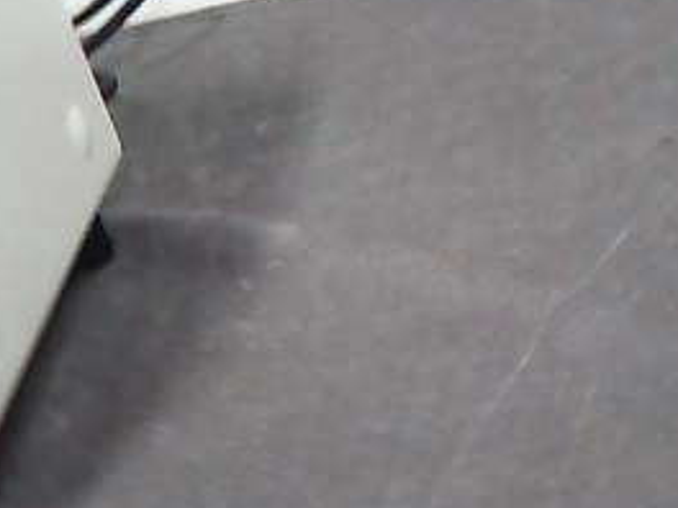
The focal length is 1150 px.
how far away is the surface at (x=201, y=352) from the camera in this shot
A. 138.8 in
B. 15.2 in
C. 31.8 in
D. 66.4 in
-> B.
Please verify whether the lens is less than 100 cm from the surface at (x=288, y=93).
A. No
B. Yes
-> B.
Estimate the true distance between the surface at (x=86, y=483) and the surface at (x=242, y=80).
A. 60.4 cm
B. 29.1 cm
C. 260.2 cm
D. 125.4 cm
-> B.
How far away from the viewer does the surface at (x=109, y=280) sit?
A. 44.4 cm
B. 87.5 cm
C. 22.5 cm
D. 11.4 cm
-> A.
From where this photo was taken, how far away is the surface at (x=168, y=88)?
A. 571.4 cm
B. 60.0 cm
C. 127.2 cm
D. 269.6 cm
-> B.
